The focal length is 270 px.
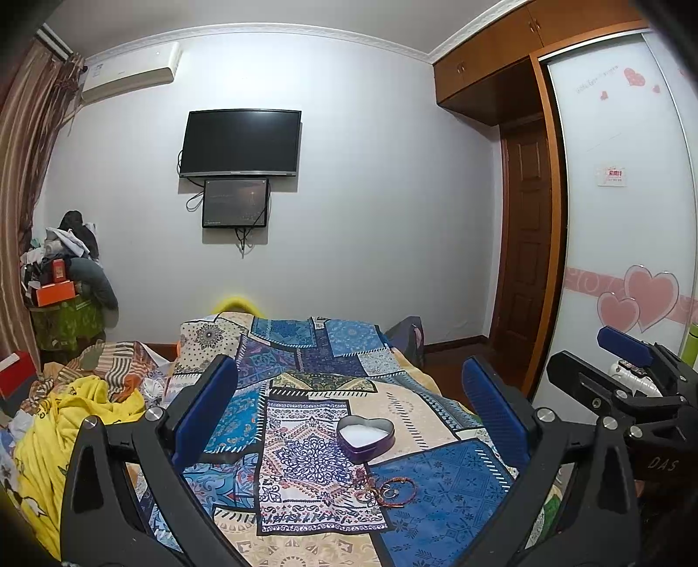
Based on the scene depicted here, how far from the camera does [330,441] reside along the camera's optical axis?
41.7 centimetres

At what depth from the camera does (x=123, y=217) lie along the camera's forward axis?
1.231 metres

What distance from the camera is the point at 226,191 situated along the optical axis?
1366mm

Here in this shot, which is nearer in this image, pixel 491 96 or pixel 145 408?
pixel 145 408

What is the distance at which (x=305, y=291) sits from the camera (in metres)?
1.694

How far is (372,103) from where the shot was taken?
158.9 cm

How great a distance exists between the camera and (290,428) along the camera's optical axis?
43.3cm

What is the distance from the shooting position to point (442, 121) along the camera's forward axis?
5.813 ft

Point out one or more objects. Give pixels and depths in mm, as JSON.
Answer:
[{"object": "patchwork bedspread", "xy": [306, 462], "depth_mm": 353}, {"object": "jewelry", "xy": [386, 486], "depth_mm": 303}, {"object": "smaller screen", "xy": [236, 203], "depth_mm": 1398}, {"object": "heart-shaped tin", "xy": [365, 437], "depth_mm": 406}, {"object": "dark television", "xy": [241, 143], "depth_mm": 1339}, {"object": "bed", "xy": [419, 406], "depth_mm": 510}]

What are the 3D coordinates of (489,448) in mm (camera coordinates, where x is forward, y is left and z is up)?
(348, -240, -287)

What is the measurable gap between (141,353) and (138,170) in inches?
46.50

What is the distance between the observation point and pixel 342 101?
152.8cm

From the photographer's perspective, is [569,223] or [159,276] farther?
[159,276]

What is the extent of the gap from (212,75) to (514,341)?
119.09 inches

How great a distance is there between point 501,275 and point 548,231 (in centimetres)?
61.2

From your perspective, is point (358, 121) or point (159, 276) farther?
point (358, 121)

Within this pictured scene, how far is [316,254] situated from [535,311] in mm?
1663

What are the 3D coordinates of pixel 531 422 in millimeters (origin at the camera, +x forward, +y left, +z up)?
(63, -59, -46)
